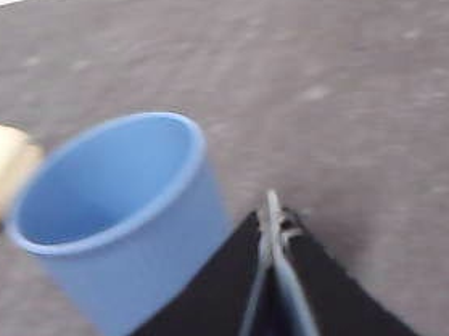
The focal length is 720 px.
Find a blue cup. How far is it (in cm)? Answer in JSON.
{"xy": [110, 243], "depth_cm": 25.4}
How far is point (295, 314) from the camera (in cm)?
9.7
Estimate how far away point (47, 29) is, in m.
0.800
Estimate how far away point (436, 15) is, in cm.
53.8
